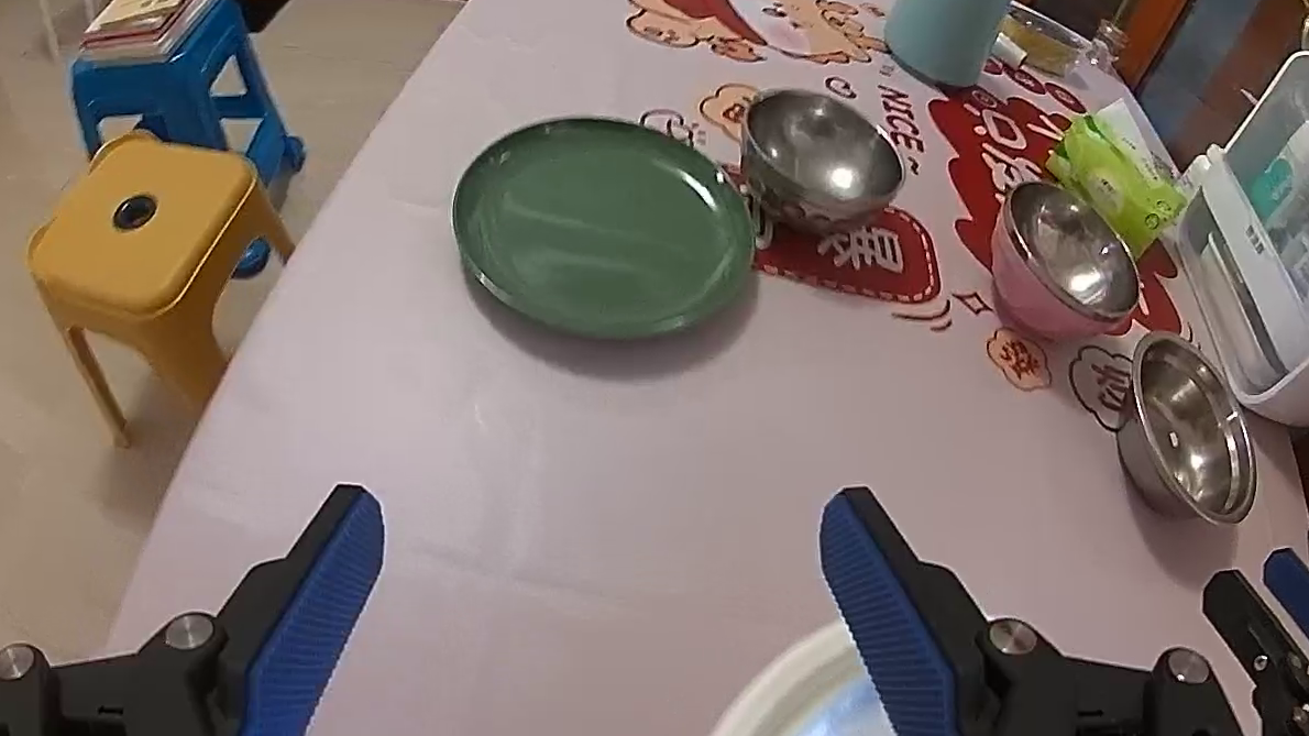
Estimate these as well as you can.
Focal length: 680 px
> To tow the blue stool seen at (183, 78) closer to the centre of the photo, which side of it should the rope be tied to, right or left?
right
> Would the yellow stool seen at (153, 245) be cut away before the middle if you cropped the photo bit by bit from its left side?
yes
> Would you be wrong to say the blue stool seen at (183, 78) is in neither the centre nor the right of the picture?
no
